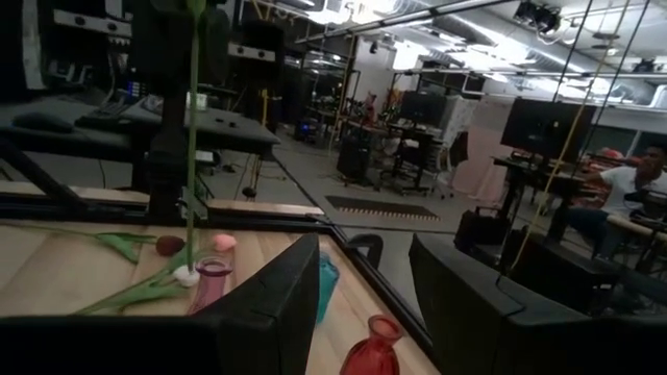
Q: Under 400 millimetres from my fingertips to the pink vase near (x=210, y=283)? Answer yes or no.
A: Yes
